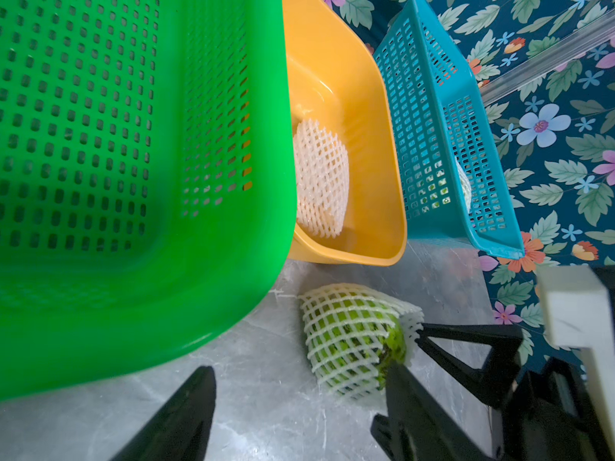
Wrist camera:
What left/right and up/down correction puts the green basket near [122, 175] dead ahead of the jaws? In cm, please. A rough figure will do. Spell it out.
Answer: eleven centimetres to the left and four centimetres up
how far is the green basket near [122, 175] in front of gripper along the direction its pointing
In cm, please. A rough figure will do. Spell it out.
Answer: ten centimetres
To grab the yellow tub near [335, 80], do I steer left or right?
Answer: right
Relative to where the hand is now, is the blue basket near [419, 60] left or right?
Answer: right
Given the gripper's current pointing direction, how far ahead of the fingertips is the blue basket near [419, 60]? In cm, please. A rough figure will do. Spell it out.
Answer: thirty-two centimetres
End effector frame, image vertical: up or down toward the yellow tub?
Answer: up
